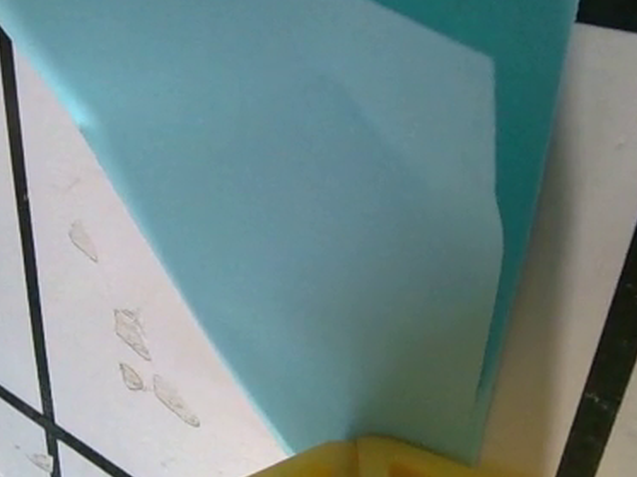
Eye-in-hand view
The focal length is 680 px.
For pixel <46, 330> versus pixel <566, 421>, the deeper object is pixel <46, 330>.
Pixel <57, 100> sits 11 cm from the camera.
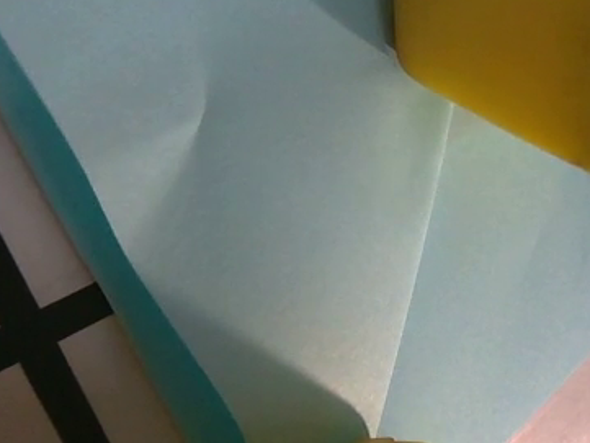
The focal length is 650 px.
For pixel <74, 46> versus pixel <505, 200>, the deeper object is pixel <505, 200>.
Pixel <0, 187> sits 7 cm from the camera.
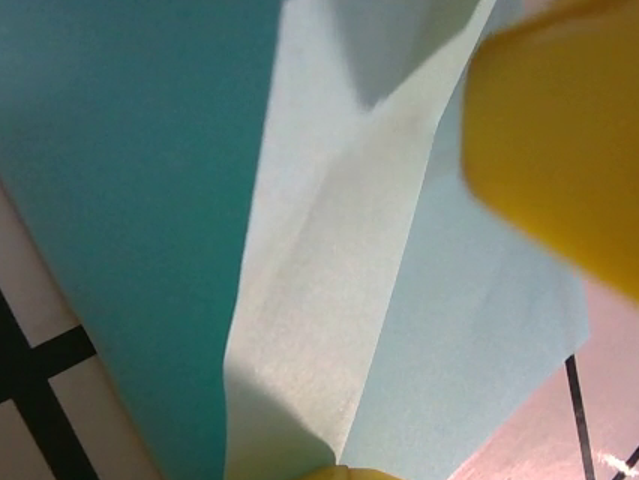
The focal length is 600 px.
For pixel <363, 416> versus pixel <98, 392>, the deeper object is pixel <363, 416>.
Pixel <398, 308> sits 10 cm from the camera.
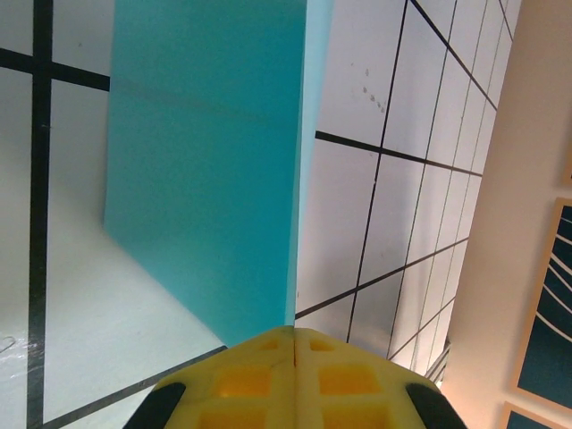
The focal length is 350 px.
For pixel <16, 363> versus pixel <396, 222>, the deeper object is pixel <396, 222>.
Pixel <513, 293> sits 58 cm from the camera.
